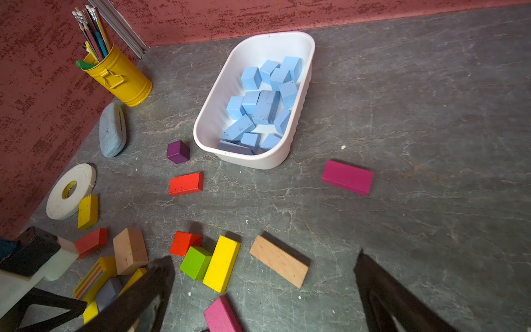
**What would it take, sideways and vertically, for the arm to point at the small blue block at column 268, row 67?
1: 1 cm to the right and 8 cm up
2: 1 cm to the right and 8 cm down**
1

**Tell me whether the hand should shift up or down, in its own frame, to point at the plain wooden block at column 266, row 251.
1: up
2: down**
2

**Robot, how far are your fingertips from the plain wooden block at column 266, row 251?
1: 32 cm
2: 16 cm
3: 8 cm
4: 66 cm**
2

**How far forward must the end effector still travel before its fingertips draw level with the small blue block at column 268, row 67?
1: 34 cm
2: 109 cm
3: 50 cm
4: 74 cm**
1

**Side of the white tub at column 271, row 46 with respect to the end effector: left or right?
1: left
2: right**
2

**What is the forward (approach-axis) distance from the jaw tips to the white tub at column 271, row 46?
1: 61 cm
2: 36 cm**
2

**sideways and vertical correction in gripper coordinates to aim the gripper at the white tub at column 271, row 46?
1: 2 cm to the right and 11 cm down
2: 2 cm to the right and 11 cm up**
2

